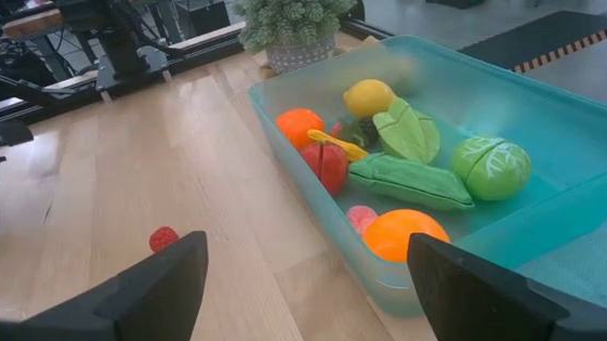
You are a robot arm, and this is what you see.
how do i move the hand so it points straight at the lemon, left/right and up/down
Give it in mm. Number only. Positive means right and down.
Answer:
[+81, -20]
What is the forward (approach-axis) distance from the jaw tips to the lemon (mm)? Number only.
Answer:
272
